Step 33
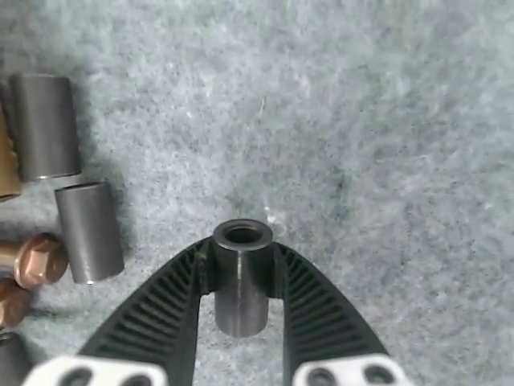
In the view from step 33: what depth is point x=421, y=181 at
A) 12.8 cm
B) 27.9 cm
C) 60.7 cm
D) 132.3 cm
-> A) 12.8 cm
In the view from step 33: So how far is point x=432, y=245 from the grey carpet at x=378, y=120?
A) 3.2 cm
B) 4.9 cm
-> B) 4.9 cm
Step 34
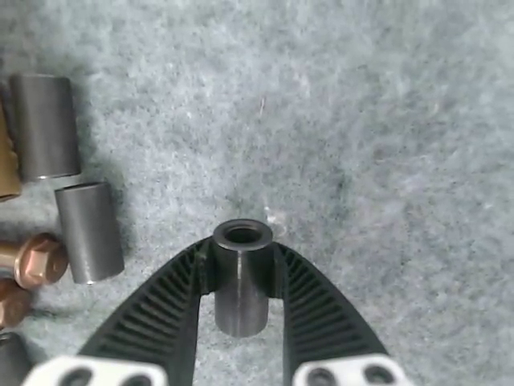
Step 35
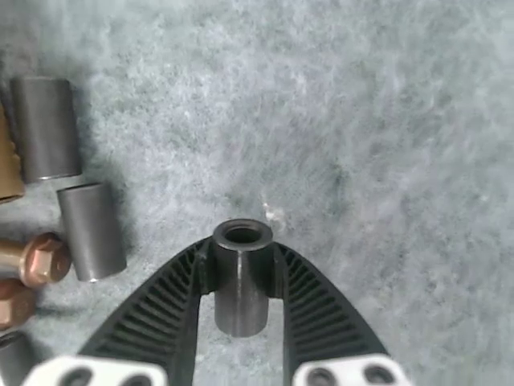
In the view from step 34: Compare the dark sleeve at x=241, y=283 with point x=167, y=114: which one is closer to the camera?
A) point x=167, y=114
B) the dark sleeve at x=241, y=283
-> B) the dark sleeve at x=241, y=283
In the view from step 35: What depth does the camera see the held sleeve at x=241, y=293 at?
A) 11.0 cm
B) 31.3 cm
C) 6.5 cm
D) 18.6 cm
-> A) 11.0 cm
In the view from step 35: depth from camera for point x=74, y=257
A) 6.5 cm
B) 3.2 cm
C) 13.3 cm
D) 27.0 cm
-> C) 13.3 cm
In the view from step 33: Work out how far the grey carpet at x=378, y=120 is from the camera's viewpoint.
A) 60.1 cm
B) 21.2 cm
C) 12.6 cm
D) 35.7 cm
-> C) 12.6 cm
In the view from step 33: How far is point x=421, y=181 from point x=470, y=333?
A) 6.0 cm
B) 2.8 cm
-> A) 6.0 cm
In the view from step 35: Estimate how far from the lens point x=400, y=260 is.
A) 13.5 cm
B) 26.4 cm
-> A) 13.5 cm
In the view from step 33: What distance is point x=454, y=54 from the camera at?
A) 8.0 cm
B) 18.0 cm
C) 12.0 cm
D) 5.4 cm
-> C) 12.0 cm
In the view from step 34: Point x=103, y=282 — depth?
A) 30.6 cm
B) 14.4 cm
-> B) 14.4 cm
